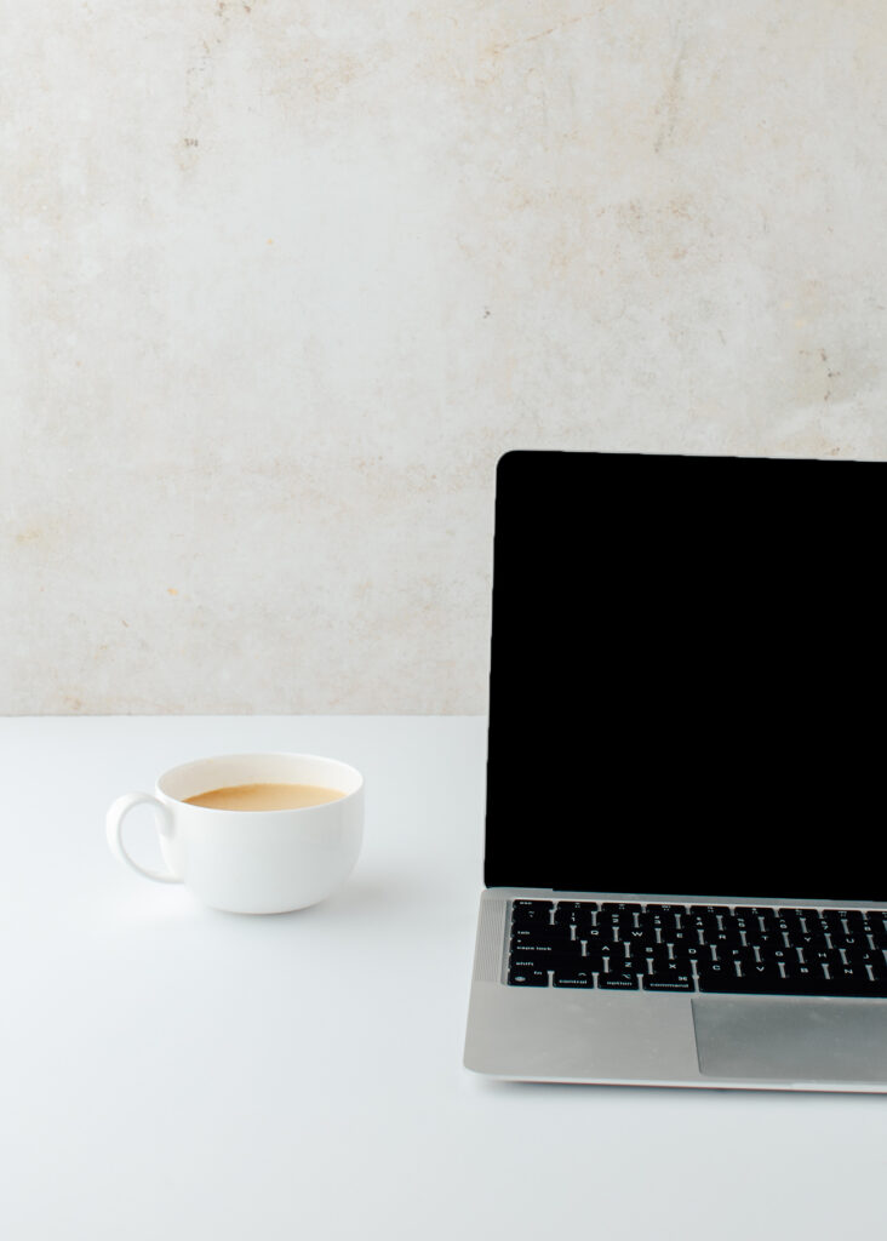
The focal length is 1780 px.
A grasp on the cup handle located at (x=116, y=829) requires a jaw opening of about 0.030 meters.
By real-world size, the winner out of the white coffee cup located at (x=251, y=835) and the cup handle located at (x=116, y=829) is the white coffee cup.
The real-world length of the cup rim located at (x=259, y=755) comes to approximately 0.093 meters.
